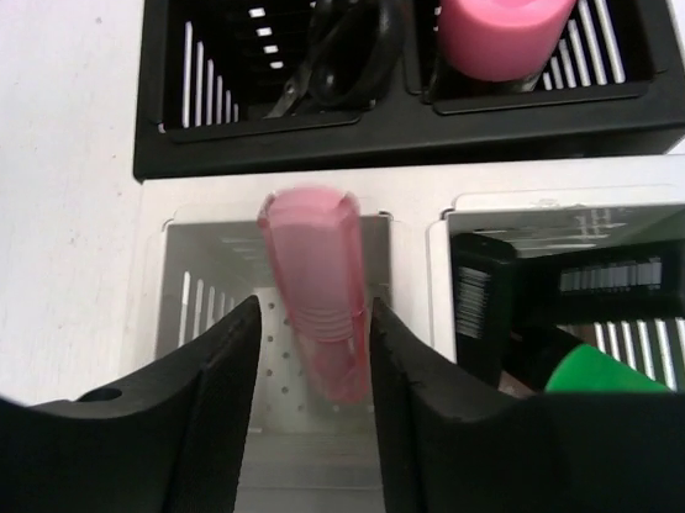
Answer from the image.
what is distance of the black container @ [415, 155] to the camera
1) 11 centimetres
2) 16 centimetres
2
Can you tell how far pixel [489, 194] is from the camera?
1) 32 centimetres
2) 15 centimetres
2
Please report how much more distance separates the camera from pixel [369, 241] than from pixel [401, 466].
1) 9 centimetres
2) 6 centimetres
1
Of pixel [67, 225] and pixel [337, 174], which has the smaller depth?
1) pixel [67, 225]
2) pixel [337, 174]
2
Find the depth of the white container @ [163, 226].
1) 23 centimetres
2) 16 centimetres
2
I want to know how far pixel [317, 301] is from the camera.
1) 80 centimetres
2) 14 centimetres
3) 25 centimetres
4) 45 centimetres
2
What distance is pixel [505, 175] from the camera at?
1) 15 centimetres
2) 29 centimetres
1
Could you work out the distance between pixel [317, 301] and the black container @ [415, 155]?
1) 6 centimetres
2) 13 centimetres
3) 3 centimetres
1
